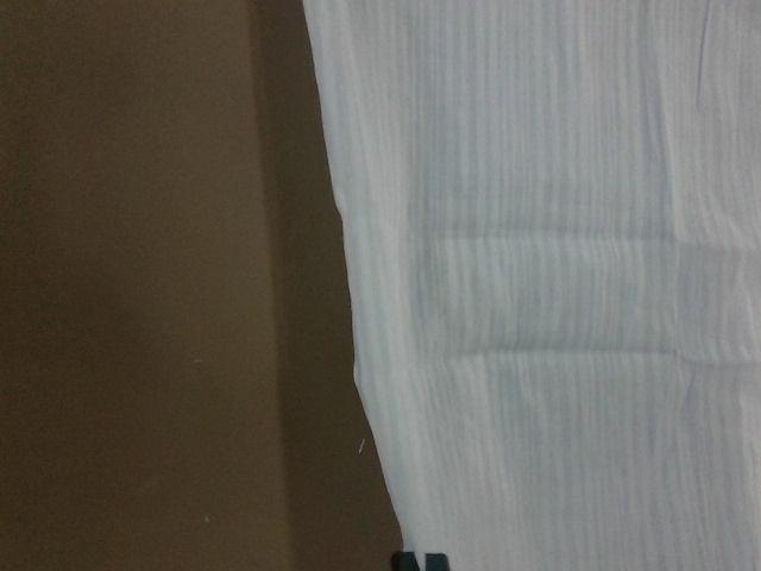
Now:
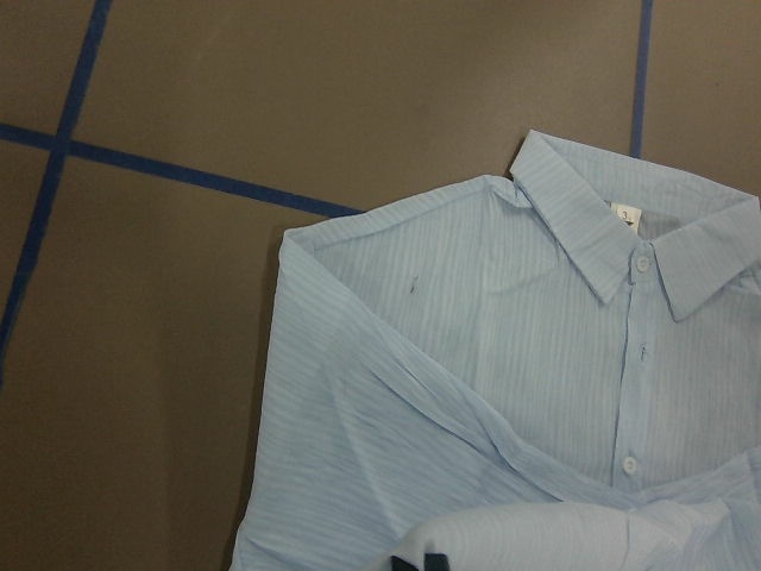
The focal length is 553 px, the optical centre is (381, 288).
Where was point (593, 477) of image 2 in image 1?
out of view
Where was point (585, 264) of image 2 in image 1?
out of view
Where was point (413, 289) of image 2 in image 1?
out of view
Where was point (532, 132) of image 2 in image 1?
out of view
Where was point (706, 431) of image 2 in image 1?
out of view
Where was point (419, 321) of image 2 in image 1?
out of view
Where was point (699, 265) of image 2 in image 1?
out of view
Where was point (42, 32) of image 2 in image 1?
out of view
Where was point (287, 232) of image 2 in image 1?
out of view
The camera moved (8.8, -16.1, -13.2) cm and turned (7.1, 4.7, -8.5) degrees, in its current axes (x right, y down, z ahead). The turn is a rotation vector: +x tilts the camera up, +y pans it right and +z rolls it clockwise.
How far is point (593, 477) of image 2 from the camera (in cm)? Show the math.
Same point in image 1: out of view, so can't triangulate
Depth ≈ 38.8 cm
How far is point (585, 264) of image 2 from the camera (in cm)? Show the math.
Same point in image 1: out of view, so can't triangulate
Depth ≈ 41.0 cm
